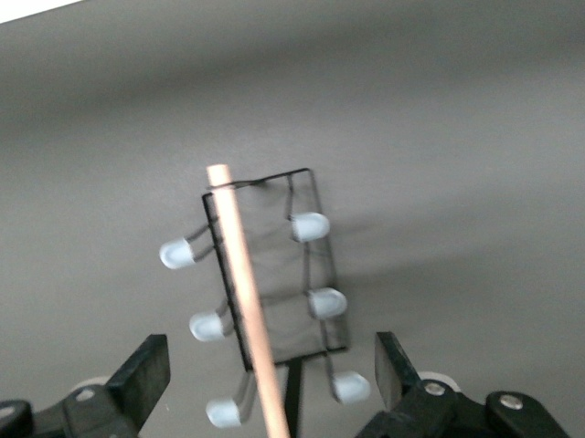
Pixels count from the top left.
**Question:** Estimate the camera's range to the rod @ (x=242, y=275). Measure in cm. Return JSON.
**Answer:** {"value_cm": 26.7}

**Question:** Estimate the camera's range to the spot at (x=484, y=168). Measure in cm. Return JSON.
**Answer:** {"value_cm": 41.4}

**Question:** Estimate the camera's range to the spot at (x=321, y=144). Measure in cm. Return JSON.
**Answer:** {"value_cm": 41.9}

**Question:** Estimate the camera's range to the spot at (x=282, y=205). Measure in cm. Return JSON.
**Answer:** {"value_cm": 42.8}

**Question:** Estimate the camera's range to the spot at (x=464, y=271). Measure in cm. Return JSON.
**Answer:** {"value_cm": 42.7}

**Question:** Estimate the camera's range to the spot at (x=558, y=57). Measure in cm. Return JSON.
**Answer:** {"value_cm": 39.9}

